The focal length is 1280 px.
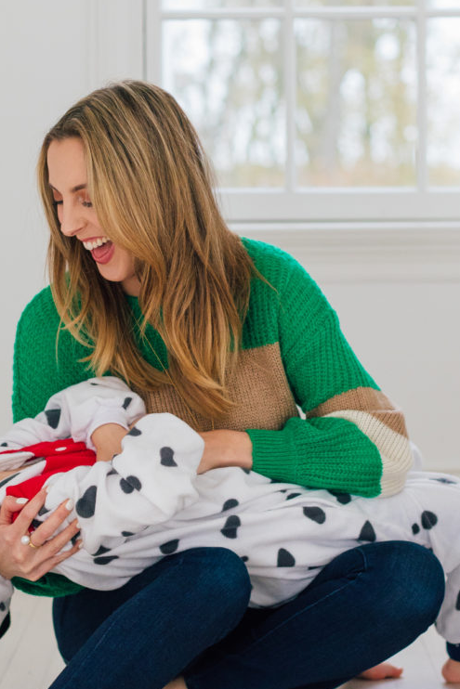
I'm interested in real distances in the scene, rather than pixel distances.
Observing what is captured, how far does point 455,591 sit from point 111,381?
0.60 m

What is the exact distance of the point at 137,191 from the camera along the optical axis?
1690 millimetres

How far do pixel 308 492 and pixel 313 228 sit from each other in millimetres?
1291

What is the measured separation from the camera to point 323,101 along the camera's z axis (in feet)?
9.93

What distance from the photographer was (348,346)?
1800 millimetres

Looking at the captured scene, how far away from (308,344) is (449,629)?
511 mm

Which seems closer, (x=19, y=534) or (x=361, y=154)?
(x=19, y=534)

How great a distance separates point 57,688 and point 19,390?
1.75 ft

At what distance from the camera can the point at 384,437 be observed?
5.73ft

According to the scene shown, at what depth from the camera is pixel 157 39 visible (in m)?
2.98

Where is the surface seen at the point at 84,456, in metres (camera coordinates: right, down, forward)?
(-0.19, 0.15, 1.72)

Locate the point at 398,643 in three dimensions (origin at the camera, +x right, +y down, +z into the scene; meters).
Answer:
(0.22, 0.39, 1.73)

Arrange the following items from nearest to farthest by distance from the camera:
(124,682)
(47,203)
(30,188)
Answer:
(124,682), (47,203), (30,188)

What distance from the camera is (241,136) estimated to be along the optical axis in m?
3.04

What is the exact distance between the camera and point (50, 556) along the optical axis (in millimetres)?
1614

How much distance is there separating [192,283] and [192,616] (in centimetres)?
45

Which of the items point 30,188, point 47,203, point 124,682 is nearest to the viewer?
point 124,682

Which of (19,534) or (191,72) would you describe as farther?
(191,72)

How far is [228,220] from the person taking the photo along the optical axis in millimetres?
3060

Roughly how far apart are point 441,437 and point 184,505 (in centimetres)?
154

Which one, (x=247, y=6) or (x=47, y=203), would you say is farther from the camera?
(x=247, y=6)

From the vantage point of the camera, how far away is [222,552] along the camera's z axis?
1634mm

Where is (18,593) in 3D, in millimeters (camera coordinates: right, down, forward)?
(-434, 507, 2680)
